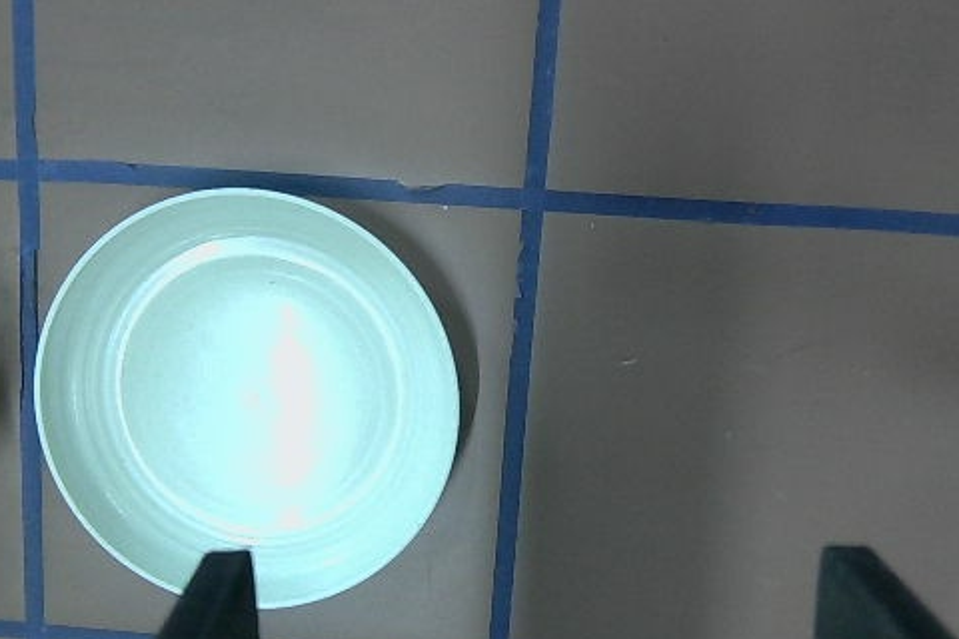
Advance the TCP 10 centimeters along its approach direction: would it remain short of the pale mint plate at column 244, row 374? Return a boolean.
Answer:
true
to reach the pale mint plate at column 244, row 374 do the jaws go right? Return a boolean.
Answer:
false
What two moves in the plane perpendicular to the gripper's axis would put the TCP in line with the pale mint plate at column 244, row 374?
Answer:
left: 12.4 centimeters; down: 3.5 centimeters
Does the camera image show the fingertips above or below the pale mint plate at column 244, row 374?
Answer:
below
